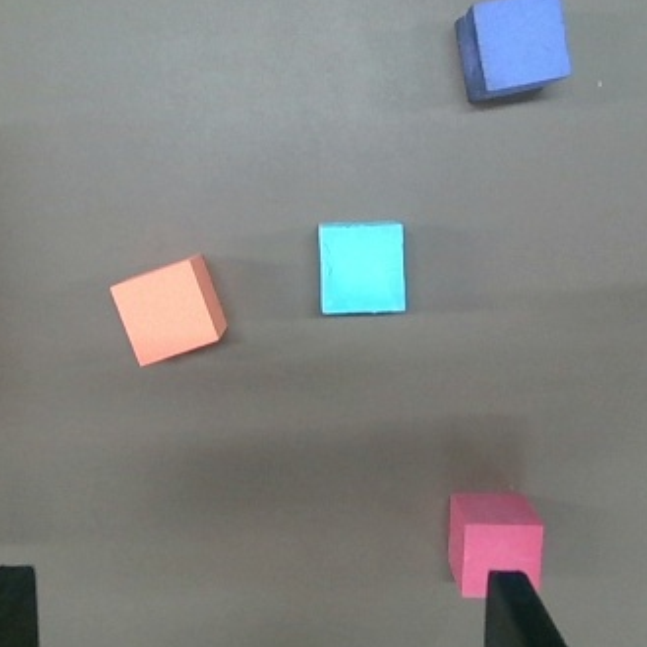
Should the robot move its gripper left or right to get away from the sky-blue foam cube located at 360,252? Left.
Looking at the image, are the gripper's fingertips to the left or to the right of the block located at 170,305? Right.
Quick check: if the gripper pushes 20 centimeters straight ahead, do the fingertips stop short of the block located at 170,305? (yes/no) Yes.
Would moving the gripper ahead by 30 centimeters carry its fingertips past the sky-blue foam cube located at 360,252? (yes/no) No.
